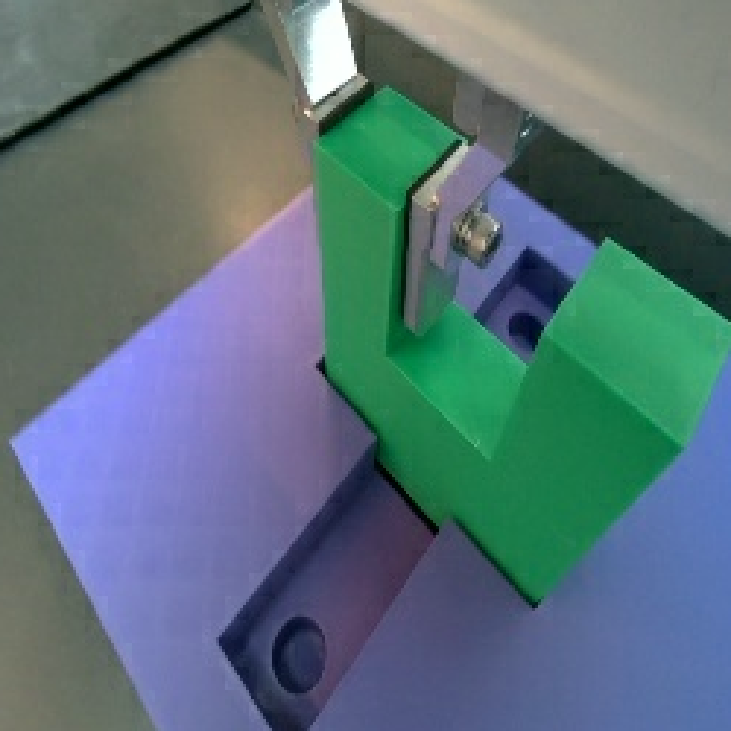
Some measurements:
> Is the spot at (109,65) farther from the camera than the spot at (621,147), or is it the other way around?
the spot at (109,65)
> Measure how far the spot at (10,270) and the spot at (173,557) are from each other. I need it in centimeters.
21.5 cm
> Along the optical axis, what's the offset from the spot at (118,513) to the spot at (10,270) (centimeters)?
11.5 cm
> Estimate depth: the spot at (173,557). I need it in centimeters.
15.0 cm
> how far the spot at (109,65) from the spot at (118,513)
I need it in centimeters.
31.7 cm
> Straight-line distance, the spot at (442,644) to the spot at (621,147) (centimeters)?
11.7 cm
